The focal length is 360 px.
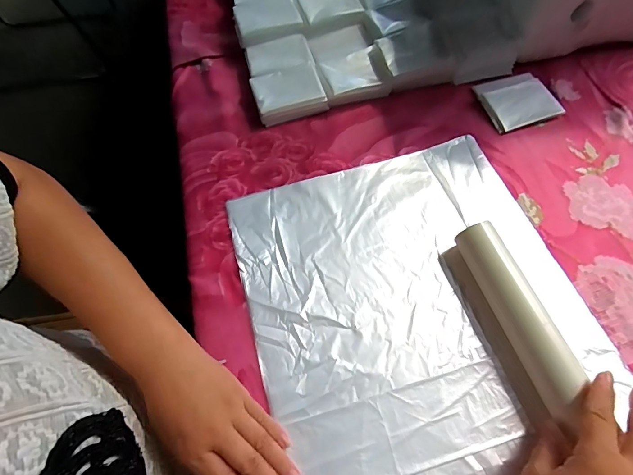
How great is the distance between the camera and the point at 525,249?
14.38 inches

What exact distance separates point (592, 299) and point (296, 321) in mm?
284

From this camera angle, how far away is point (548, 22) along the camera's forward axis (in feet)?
1.41

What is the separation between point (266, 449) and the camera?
274mm

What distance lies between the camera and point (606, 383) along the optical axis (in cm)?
25.9

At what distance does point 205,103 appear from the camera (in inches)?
19.00

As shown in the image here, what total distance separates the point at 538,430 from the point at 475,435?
0.151ft

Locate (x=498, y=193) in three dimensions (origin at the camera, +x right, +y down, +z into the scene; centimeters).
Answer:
(20.3, -4.9, 40.0)

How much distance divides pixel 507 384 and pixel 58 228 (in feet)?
1.29

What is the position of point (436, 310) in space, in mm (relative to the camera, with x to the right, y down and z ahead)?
(115, 70, 341)

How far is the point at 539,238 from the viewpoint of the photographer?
1.229 feet

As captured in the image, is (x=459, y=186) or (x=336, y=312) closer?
(x=336, y=312)

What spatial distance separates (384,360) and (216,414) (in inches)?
5.86

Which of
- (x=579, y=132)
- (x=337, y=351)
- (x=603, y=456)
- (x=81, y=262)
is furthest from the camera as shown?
(x=579, y=132)

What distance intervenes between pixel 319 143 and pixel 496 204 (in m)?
0.22

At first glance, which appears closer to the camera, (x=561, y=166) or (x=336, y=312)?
(x=336, y=312)

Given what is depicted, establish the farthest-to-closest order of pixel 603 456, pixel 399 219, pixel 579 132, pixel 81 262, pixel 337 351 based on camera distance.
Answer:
pixel 579 132 > pixel 399 219 > pixel 337 351 > pixel 81 262 > pixel 603 456

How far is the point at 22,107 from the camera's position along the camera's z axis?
132.4cm

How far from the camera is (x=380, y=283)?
1.171ft

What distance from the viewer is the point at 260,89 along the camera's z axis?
454 mm

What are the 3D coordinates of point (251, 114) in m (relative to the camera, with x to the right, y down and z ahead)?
(-0.086, -0.161, 0.467)

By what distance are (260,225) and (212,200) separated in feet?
0.23

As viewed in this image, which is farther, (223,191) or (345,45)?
(345,45)
